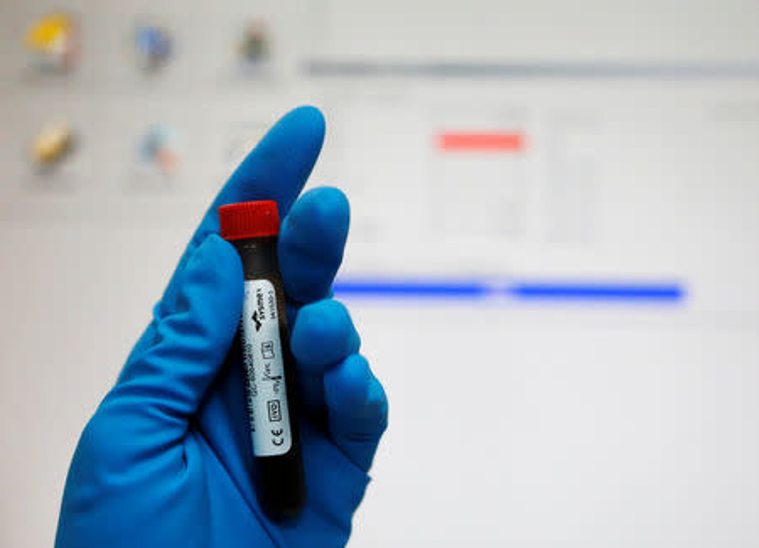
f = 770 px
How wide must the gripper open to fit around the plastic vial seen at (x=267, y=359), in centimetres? 1.2
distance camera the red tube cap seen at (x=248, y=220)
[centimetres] 19.6
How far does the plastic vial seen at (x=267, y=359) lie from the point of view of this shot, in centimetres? 19.4
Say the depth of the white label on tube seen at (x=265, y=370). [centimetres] 19.4
